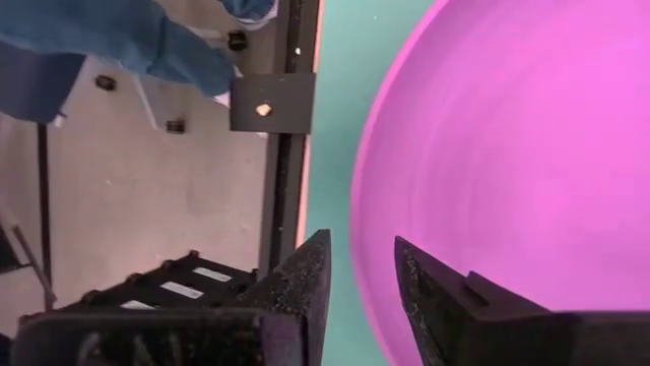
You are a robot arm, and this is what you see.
Laterally, the purple plate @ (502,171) lies away from the gripper tips by 5.9cm right.
On the wrist cam picture, the purple plate is away from where the fingers aim, vertically, by 1.5cm up.
Along the tool axis, the purple plate sits beyond the tool tip by 2.7cm.
